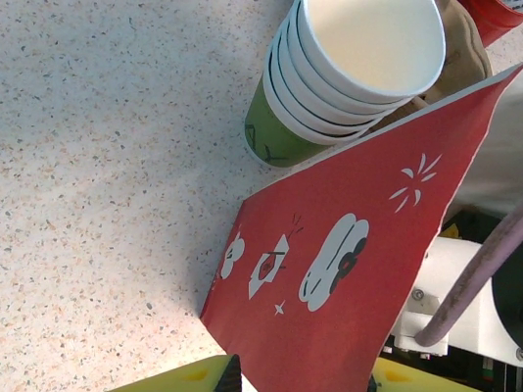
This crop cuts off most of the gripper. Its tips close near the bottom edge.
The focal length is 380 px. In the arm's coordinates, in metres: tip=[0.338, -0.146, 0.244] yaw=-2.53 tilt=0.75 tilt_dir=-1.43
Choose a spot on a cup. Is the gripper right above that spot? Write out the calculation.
Cup: at (378, 49)
Where the gripper would land: (182, 326)
Gap right in the picture ≈ 0.074 m
Gap up in the picture ≈ 0.152 m
Picture right, in the arm's axes = (cos(yaw), sin(yaw)) = (cos(-2.53), sin(-2.53)) = (-0.819, -0.574)
Picture up, in the arm's axes = (-sin(yaw), cos(yaw)) = (0.574, -0.819)
Move = gap right × picture right + gap up × picture up = 0.074 × (-0.819, -0.574) + 0.152 × (0.574, -0.819) = (0.027, -0.167) m
New position = tip + move = (0.338, -0.146) + (0.027, -0.167) = (0.365, -0.313) m
Distance to move = √(0.027² + (-0.167)²) = 0.169 m
Lined up (within 0.02 m)? 0.169 ≥ 0.02, so no
